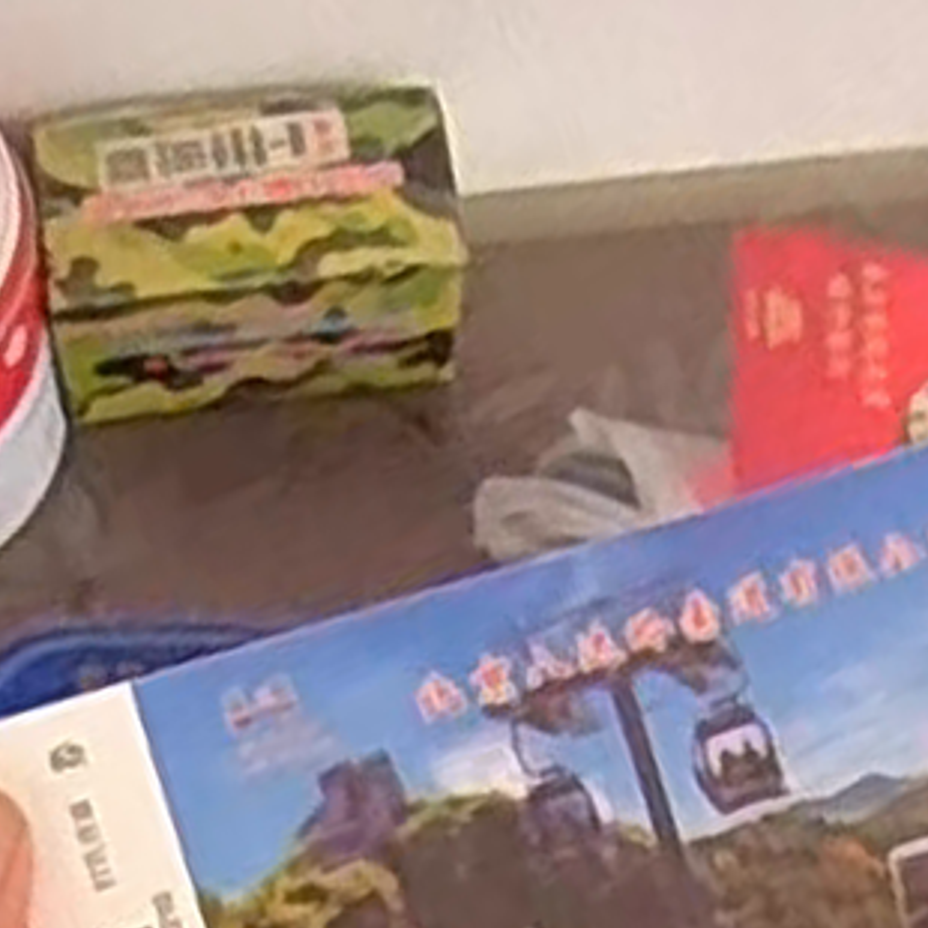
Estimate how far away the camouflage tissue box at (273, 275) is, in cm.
73.7
